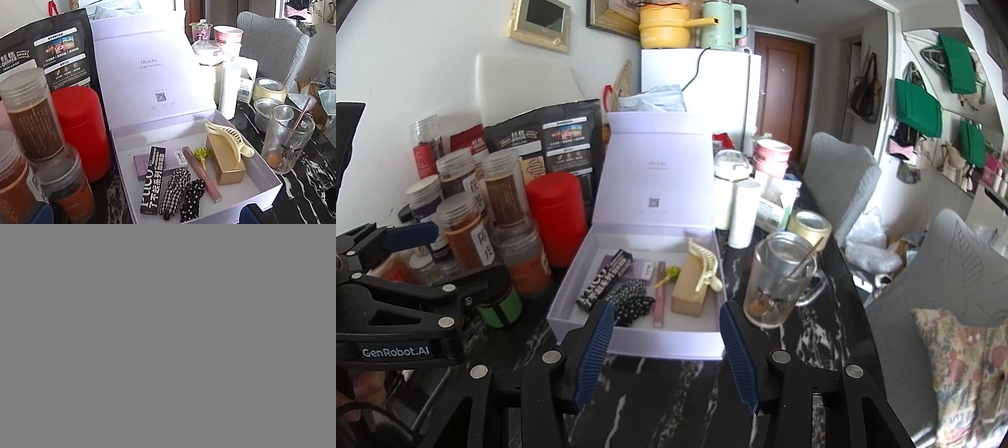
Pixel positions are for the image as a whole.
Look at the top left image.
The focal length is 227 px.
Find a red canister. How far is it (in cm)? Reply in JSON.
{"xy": [79, 131], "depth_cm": 32.4}
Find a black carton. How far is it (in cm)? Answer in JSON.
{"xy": [153, 179], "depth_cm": 35.4}
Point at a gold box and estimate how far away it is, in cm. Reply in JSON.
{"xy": [225, 161], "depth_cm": 36.1}
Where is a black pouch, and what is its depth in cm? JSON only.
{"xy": [42, 57], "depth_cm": 35.4}
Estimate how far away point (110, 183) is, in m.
0.397
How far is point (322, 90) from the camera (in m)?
1.463
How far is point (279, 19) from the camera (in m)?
0.710
